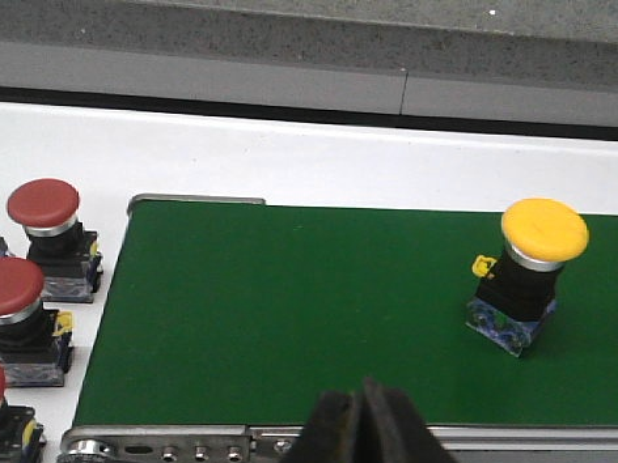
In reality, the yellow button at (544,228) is 3.6cm wide.
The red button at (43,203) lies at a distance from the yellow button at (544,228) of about 26.9cm.
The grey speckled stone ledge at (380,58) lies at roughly 51.7cm from the camera.
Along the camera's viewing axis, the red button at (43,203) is 36.1cm out.
